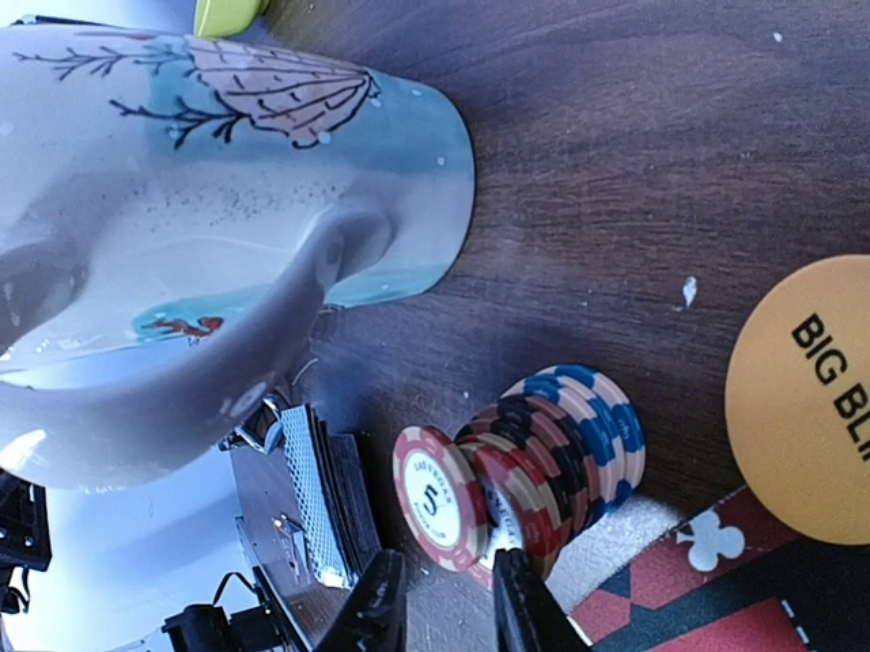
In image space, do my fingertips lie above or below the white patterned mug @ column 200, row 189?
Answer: The fingertips appear below the white patterned mug @ column 200, row 189 in the image.
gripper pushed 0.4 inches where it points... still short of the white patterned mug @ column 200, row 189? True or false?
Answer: true
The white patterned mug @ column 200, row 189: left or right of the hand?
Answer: Pretty sure it's left.
